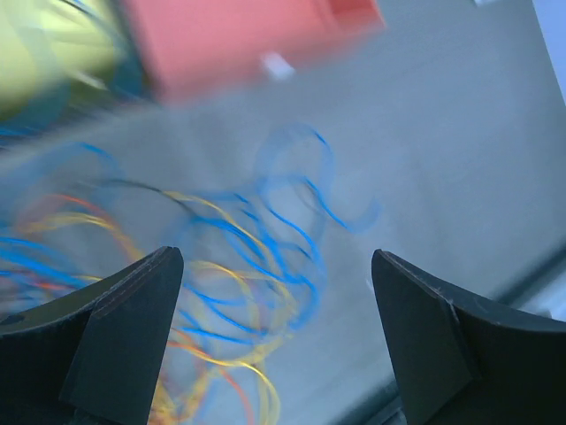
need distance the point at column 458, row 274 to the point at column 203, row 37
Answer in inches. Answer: About 14.0 inches.
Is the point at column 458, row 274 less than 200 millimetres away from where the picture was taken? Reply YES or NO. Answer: NO.
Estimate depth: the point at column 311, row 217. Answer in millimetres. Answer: About 328 millimetres.
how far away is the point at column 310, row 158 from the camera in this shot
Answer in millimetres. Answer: About 328 millimetres.
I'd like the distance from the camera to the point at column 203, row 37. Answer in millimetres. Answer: About 294 millimetres.
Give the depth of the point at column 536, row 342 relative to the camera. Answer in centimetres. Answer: About 5.3 centimetres.
